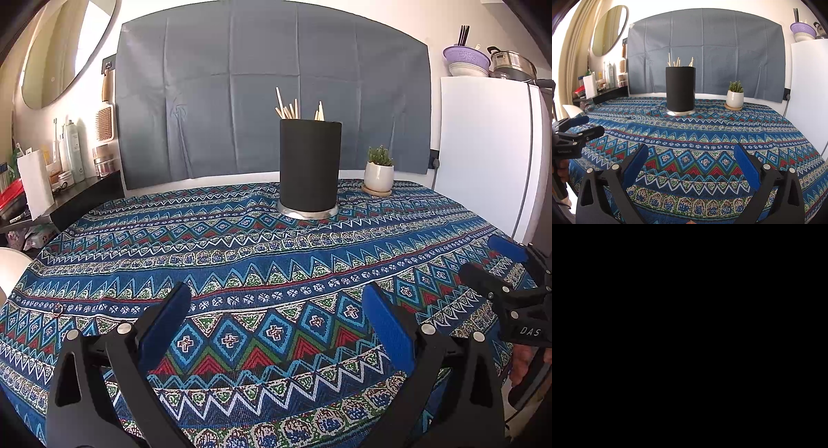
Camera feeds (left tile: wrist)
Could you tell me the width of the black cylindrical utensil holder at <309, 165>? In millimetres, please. ~99 mm
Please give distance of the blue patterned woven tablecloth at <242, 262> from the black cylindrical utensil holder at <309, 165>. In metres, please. ~0.182 m
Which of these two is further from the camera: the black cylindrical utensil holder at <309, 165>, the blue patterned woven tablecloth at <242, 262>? the black cylindrical utensil holder
